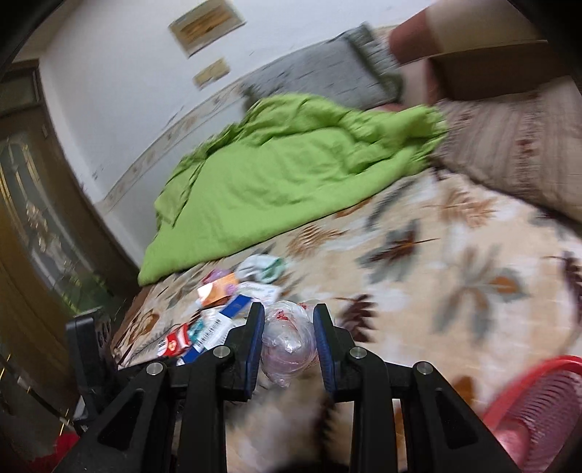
Please tell me whether the white sock @ [262, 266] or the point at [436, 349] is farther from the camera. Answer in a sentence.
Answer: The white sock @ [262, 266] is more distant.
At what distance from the camera does the point at [203, 364] appear? Tell me briefly.
Answer: Estimated at 2.7 inches.
How much is the distance from the white sock @ [262, 266] to the point at [231, 79]? Answer in a sentence.
Answer: It's about 35.4 inches.
In this picture, how far from the camera is the point at [336, 139]? Tell me briefly.
Answer: Somewhere near 25.4 inches.
